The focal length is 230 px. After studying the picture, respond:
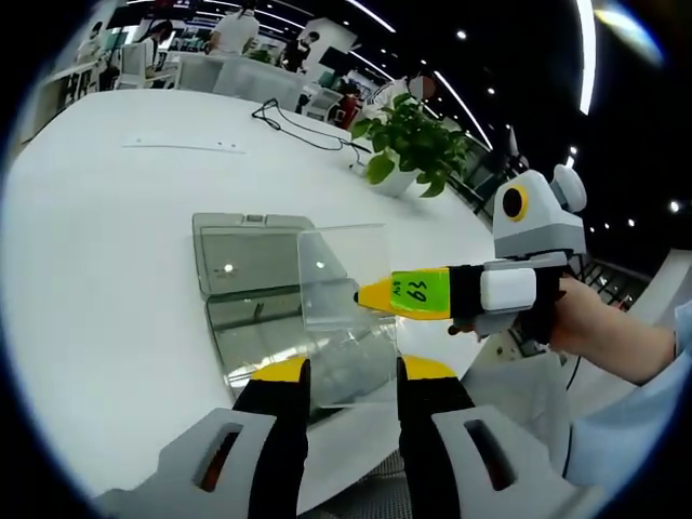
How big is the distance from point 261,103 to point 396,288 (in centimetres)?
115.6

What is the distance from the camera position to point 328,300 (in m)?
0.125

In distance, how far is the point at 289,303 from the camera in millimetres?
221

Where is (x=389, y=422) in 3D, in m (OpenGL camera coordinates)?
(0.041, -0.175, -0.196)

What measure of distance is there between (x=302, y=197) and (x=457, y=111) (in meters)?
5.426

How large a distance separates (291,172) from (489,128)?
5.399m

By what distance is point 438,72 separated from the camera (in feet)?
11.235

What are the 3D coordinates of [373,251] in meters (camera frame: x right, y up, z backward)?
(0.012, 0.004, -0.124)

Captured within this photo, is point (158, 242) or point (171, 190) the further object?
point (171, 190)

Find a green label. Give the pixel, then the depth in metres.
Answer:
(421,290), 0.106 metres

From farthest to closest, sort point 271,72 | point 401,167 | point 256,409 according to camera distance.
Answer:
point 271,72, point 401,167, point 256,409

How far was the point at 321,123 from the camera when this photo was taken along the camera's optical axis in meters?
0.988

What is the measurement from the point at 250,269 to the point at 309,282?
0.379ft

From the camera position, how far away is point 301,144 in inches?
24.25

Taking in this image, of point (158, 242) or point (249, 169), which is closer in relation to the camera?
point (158, 242)

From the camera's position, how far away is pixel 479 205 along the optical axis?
183.0cm

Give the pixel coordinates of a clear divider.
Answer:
[344,276]

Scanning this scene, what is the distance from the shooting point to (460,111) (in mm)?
3968

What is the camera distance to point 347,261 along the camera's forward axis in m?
0.125
